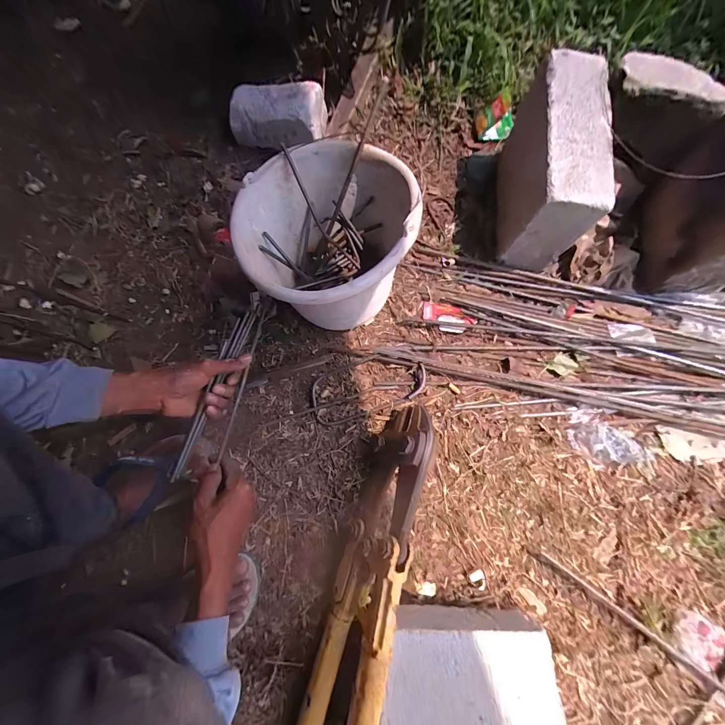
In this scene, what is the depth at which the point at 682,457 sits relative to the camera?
1.628 feet

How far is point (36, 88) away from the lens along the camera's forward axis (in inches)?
26.72

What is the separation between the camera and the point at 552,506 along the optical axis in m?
0.477

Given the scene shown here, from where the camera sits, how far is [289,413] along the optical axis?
53.6 centimetres

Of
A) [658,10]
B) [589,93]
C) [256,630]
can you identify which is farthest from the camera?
[658,10]

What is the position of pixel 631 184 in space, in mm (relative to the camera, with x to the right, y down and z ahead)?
(524, -348, 608)

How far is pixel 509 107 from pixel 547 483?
2.411ft

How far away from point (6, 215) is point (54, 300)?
209mm

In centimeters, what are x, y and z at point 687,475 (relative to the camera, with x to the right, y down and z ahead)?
(50.9, 17.6, 48.7)

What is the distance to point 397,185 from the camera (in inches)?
19.72

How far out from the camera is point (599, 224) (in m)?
0.614

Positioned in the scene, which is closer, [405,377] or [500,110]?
[405,377]

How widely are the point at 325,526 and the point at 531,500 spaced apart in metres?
0.321

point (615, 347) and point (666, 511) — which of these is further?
point (615, 347)

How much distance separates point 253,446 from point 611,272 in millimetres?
717

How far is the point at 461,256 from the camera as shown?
24.46 inches

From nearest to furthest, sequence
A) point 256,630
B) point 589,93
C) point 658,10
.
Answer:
point 256,630, point 589,93, point 658,10

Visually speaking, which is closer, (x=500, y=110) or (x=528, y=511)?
(x=528, y=511)

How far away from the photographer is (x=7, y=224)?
603 millimetres

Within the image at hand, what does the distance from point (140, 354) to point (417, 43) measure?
86.0cm

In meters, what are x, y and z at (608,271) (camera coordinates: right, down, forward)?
(0.461, -0.170, 0.583)

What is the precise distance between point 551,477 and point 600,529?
9.3 cm

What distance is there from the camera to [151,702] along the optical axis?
0.478ft
